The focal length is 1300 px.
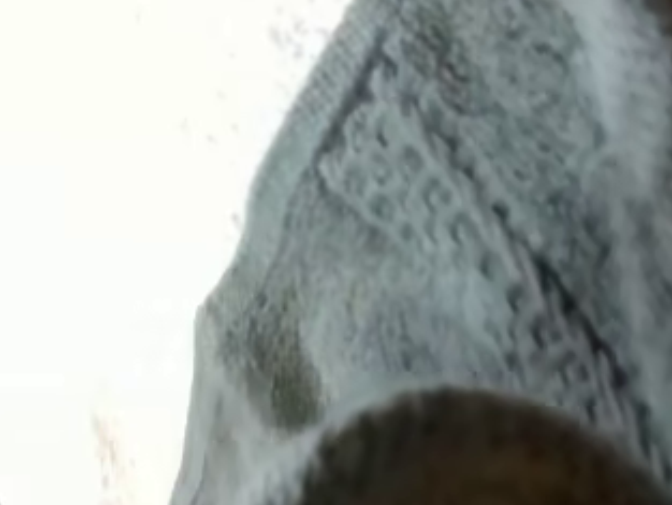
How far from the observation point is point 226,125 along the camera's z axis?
9.44 inches

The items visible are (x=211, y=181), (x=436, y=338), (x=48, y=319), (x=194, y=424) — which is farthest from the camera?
(x=48, y=319)

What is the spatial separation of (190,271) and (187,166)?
1.22 inches

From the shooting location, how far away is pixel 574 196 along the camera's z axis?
165mm

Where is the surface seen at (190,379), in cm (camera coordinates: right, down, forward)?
(-3.5, 3.0, 31.2)

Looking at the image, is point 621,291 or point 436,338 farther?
point 436,338

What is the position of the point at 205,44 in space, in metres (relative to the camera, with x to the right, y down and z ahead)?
(-0.023, -0.037, 0.234)

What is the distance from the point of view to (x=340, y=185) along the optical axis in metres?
0.21

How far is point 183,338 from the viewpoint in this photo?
30.5cm

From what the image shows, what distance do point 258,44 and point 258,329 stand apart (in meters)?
0.07

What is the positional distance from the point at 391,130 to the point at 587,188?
40 mm

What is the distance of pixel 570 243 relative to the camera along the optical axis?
0.17 metres

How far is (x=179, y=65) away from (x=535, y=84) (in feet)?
0.33

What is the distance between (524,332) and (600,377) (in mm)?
15

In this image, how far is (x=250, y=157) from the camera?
236 mm

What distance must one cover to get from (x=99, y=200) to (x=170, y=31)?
8.6 cm

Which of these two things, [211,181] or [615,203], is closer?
[615,203]

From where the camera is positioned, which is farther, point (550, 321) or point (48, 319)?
point (48, 319)

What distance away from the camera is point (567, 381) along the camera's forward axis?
178 millimetres

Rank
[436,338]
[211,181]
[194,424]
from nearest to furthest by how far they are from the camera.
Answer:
[436,338]
[211,181]
[194,424]

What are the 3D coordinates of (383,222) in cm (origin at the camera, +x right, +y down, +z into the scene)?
(0.7, -0.5, 20.6)

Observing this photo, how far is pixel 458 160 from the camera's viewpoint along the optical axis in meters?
0.18

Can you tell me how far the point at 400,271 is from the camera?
0.21m
